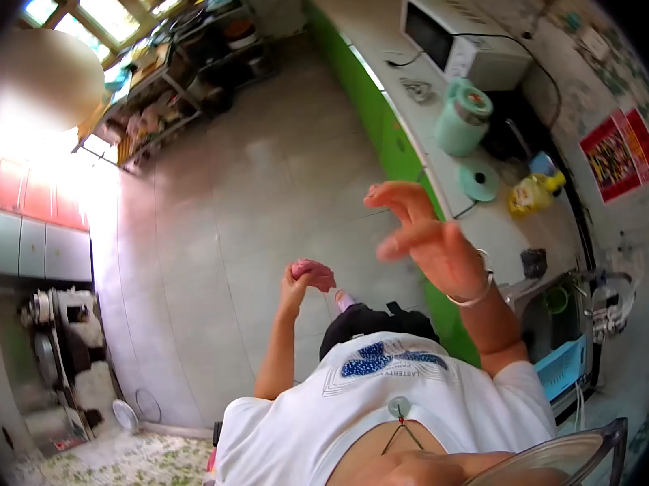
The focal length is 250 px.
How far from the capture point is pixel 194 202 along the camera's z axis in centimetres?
176.3

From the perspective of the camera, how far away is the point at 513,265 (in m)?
0.61

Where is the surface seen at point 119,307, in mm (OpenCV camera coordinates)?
(-1926, 577, 1711)

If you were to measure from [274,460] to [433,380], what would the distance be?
200 millimetres

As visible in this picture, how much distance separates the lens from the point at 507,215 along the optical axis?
644 millimetres

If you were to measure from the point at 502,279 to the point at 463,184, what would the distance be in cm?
31.6

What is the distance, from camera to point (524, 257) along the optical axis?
1.982 ft

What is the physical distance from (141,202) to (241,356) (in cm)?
170.9

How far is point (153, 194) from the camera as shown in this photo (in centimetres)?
184.4

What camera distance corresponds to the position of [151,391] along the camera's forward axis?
5.057ft

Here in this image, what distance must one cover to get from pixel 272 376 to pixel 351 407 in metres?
0.22

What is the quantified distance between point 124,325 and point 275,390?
87.88 inches

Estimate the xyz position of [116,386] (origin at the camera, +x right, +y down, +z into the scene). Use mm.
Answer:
(-2128, 1436, 1553)

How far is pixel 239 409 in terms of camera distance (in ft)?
0.97

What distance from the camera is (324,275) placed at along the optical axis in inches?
22.96

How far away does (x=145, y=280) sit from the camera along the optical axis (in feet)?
5.54

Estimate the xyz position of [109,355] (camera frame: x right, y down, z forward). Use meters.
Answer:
(-2.188, 1.114, 1.635)
